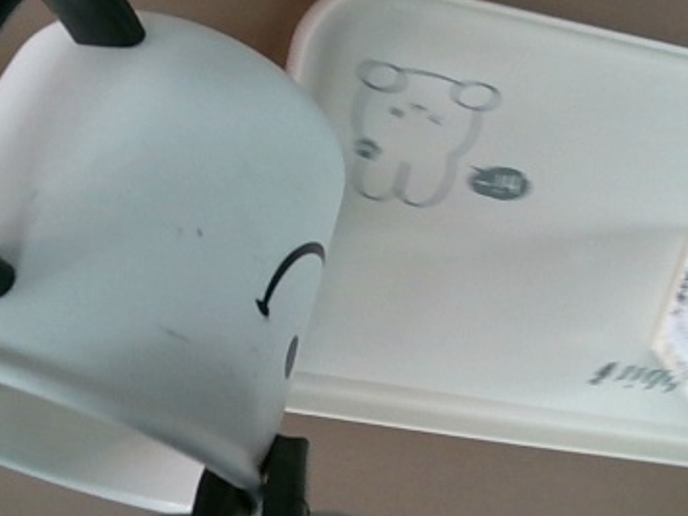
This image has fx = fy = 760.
How far is pixel <595, 232> from where the picture was taken? Use a full sentence.
In camera coordinates, pixel <595, 232> has a depth of 360 millimetres.
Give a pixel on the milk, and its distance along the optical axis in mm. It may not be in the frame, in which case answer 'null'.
null
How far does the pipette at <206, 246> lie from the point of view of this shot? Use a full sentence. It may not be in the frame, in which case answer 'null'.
null
How far is pixel <499, 511> from where the picture was taken? Use a full sentence.
The estimated depth of pixel <499, 511> from the camera is 461 millimetres.
